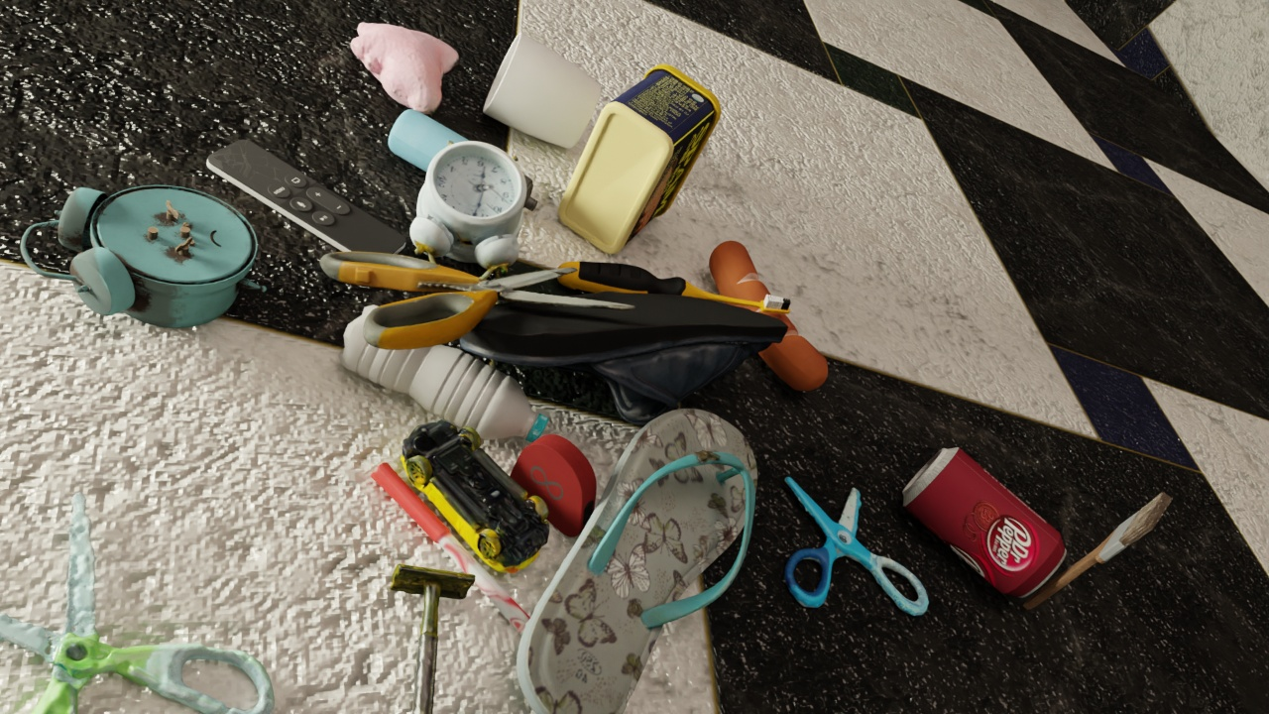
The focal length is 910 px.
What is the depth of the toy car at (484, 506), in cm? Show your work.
Edges: (412, 430), (537, 556)
True span ≈ 10.5 cm
Span in pixels = √((537 - 412)² + (556 - 430)²) = 177 px
Depth = focal length · true span / span in pixels = 910 · 10.5 / 177 = 54.0 cm
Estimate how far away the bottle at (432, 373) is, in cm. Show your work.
Edges: (344, 329), (545, 431)
True span ≈ 14.3 cm
Span in pixels = √((545 - 344)² + (431 - 329)²) = 225 px
Depth = focal length · true span / span in pixels = 910 · 14.3 / 225 = 57.8 cm
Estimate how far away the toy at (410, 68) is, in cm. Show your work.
Edges: (349, 43), (441, 80)
True span ≈ 8.9 cm
Span in pixels = √((441 - 349)² + (80 - 43)²) = 99 px
Depth = focal length · true span / span in pixels = 910 · 8.9 / 99 = 81.8 cm
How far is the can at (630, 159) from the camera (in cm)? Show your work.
Edges: (683, 72), (589, 242)
True span ≈ 16.9 cm
Span in pixels = √((683 - 589)² + (242 - 72)²) = 194 px
Depth = focal length · true span / span in pixels = 910 · 16.9 / 194 = 79.3 cm
